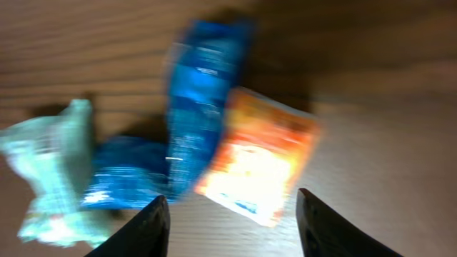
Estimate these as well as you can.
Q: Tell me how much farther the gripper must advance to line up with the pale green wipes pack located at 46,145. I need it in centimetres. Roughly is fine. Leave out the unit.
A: 8
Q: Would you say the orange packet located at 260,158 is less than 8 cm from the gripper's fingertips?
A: Yes.
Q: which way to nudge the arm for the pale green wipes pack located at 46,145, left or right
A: left
